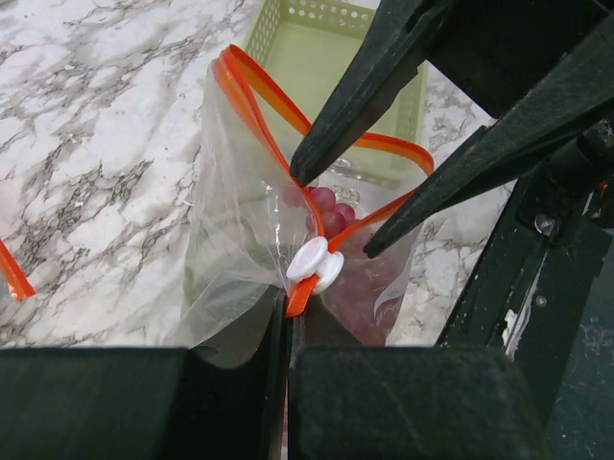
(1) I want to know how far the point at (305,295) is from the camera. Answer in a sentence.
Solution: Along the camera's viewing axis, the point at (305,295) is 111 mm out.
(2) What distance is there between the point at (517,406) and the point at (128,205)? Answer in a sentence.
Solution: As the crow flies, the point at (517,406) to the point at (128,205) is 439 mm.
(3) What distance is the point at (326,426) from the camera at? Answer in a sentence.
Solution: The camera depth at the point at (326,426) is 29 mm.
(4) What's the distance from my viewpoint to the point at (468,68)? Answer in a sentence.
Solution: From the viewpoint of this photo, the point at (468,68) is 140 mm away.
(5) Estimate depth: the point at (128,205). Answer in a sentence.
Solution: The point at (128,205) lies at roughly 410 mm from the camera.
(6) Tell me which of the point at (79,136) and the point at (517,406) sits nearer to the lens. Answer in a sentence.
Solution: Of the two, the point at (79,136) and the point at (517,406), the one nearest the camera is the point at (517,406).
